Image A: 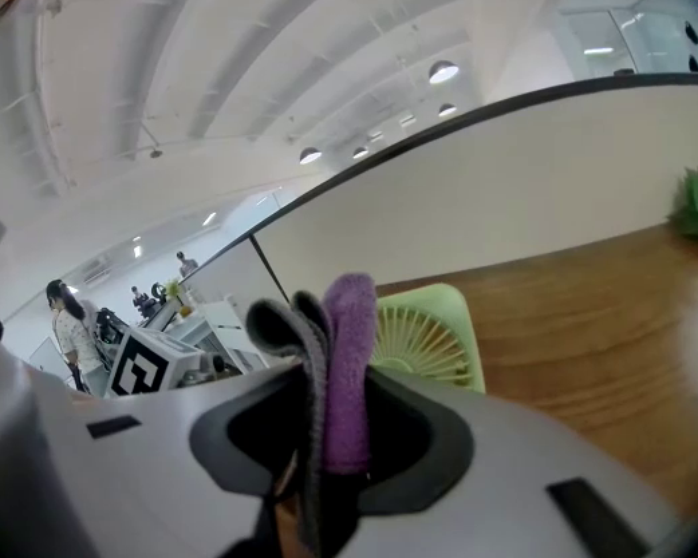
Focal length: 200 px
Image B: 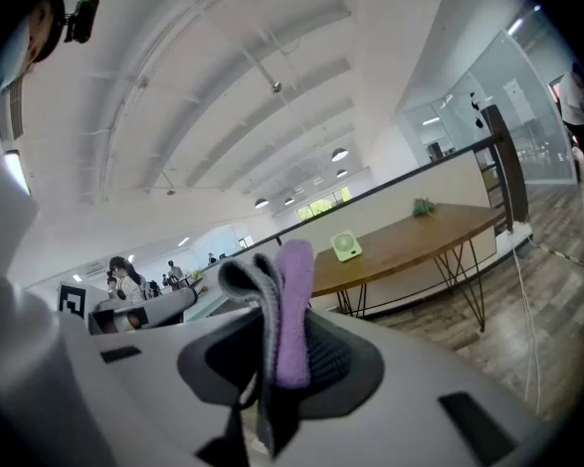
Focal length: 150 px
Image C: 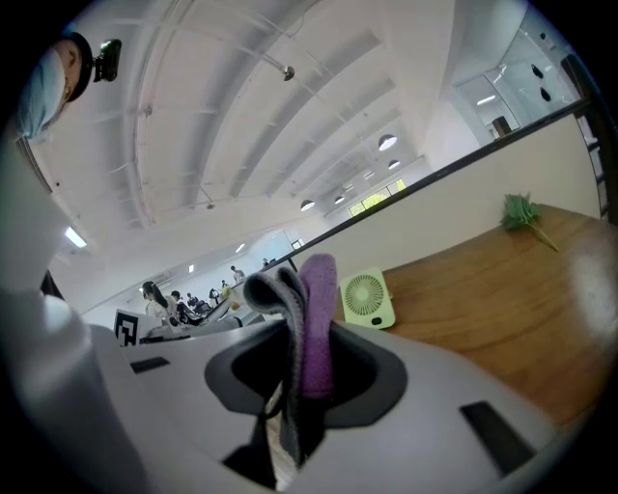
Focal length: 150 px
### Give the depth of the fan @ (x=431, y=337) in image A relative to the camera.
14.8 cm

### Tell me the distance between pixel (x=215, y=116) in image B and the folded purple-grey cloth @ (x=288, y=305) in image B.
385.6 cm

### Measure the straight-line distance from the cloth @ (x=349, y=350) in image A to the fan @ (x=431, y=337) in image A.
8.0 cm

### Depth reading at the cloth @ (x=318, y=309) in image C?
9.5 cm

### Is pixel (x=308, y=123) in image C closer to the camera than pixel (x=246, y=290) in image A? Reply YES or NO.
NO

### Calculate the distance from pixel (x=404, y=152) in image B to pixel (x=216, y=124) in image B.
451.3 cm

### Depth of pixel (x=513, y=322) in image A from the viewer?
22.6 cm

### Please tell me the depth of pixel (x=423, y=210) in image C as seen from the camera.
46.1 cm

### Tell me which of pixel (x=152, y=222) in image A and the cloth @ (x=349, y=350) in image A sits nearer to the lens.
the cloth @ (x=349, y=350) in image A

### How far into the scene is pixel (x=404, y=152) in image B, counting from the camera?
295.5 cm

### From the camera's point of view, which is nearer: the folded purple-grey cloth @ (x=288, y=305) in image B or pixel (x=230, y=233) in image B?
the folded purple-grey cloth @ (x=288, y=305) in image B

